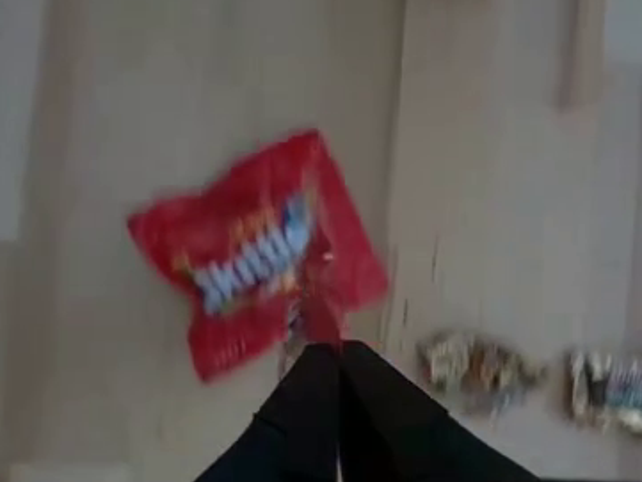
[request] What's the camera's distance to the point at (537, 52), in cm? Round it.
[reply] 26 centimeters
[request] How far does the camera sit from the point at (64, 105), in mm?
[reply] 204 millimeters
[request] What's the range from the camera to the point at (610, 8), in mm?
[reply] 271 millimeters
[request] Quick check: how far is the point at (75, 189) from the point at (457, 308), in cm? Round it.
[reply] 16 centimeters
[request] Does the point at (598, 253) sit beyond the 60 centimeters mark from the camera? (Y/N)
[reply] N
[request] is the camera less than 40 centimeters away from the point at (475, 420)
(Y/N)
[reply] Y
